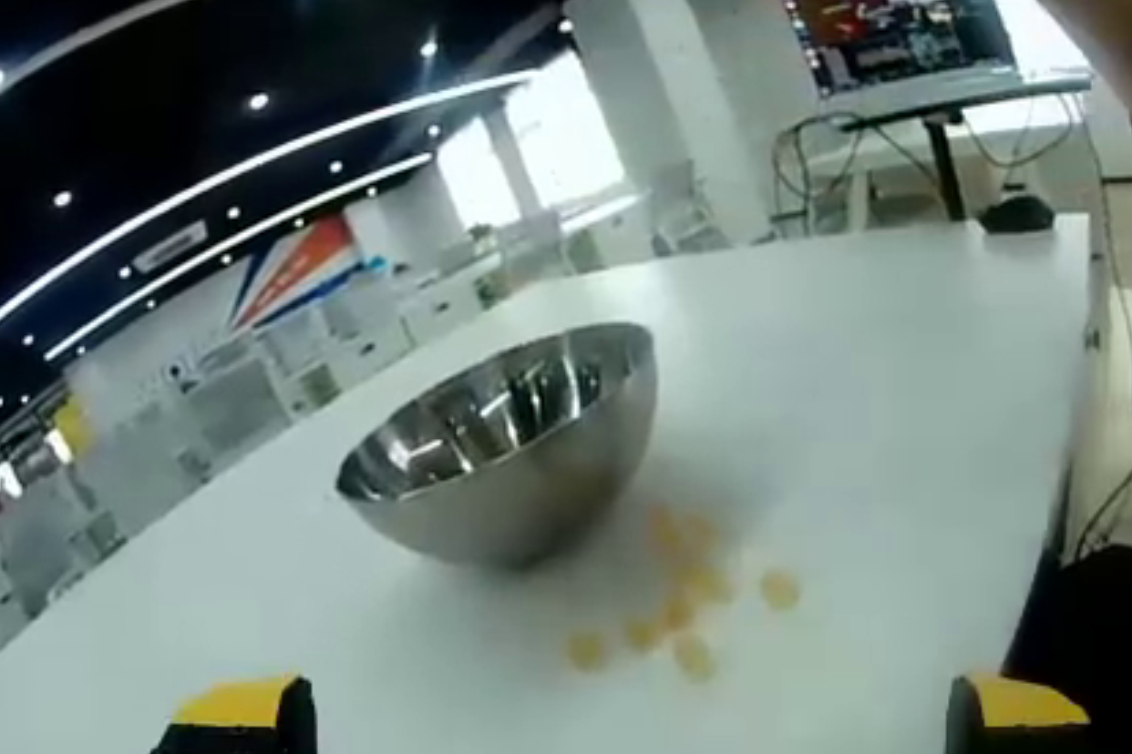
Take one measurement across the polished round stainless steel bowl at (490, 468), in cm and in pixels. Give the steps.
True span: about 15.6 cm
Edge pixels: (376, 528), (655, 389)
Span in the image = sqrt((655 - 376)^2 + (528 - 389)^2) = 312 px
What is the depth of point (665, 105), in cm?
390.6
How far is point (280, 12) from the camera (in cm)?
238.8
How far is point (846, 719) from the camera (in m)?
0.167
